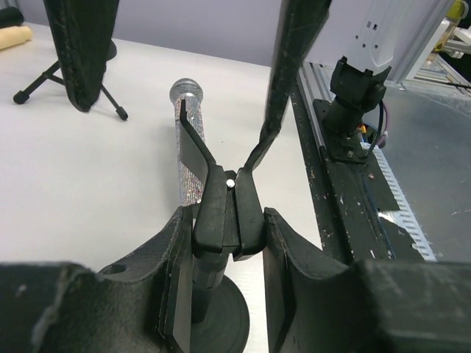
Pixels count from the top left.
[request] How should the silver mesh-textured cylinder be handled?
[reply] It should be gripped gently and kept steady so that its mesh surface is not dented and it does not tip over.
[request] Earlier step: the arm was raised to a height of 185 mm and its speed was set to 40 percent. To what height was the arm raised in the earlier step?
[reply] The arm was raised to a height of 185 mm.
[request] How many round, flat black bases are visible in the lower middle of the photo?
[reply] One base
[request] From the tips of the fingers, how far is it to the stand near x=221, y=305 (centimetres)? Reply in plain English.
[reply] Straight-line range from the fingertips to the stand near x=221, y=305: 19.0 cm.
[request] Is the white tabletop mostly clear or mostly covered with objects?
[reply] The white tabletop is mostly clear.
